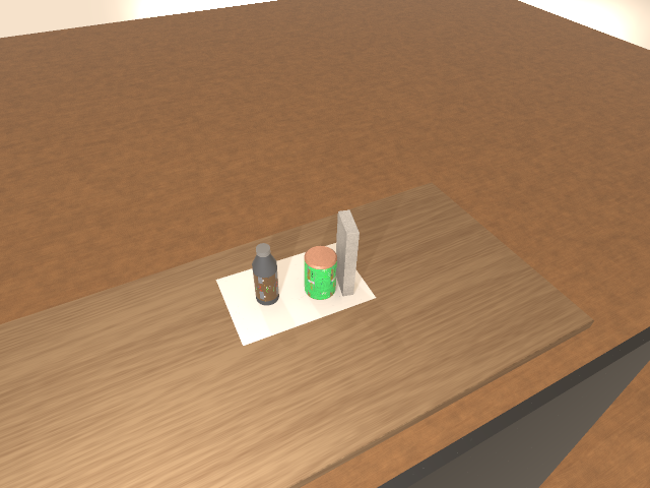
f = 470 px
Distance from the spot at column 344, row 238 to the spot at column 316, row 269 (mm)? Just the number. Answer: 95
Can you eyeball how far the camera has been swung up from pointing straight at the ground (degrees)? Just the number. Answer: 47
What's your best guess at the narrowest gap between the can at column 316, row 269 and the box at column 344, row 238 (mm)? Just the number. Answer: 10
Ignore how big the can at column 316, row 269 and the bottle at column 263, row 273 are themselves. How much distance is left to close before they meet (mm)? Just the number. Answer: 61
